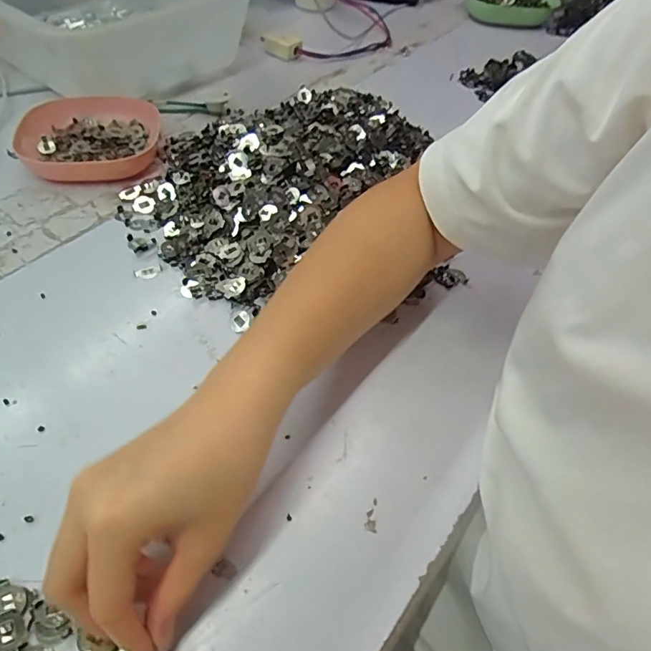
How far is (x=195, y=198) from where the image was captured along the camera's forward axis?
0.425 m

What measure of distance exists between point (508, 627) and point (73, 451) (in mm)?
256

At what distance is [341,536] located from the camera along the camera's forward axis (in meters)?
0.254

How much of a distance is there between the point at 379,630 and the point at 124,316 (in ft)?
0.862

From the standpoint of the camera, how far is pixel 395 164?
509 millimetres

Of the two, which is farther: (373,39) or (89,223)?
(373,39)

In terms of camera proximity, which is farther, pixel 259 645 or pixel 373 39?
pixel 373 39

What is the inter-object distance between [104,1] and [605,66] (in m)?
0.781

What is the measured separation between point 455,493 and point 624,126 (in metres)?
0.193

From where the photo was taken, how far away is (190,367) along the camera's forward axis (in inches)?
12.74

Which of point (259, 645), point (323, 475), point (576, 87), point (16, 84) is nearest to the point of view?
point (259, 645)

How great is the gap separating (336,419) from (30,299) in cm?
24.7

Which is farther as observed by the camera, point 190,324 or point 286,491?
point 190,324

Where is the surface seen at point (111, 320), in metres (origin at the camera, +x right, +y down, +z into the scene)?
(-0.158, -0.003, 0.338)

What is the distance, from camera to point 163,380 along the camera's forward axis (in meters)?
0.313

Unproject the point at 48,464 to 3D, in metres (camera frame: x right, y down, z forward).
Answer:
(-0.163, 0.081, 0.258)

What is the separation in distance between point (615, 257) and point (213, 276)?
0.265 meters

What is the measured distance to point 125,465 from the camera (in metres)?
0.183

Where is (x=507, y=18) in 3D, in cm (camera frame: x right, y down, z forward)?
(28.2, -48.5, 87.6)

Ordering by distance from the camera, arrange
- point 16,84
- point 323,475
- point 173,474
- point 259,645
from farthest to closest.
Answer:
point 16,84 → point 323,475 → point 259,645 → point 173,474

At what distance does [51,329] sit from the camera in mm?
327

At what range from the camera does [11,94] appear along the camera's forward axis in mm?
565

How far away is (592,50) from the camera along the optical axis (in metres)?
0.242
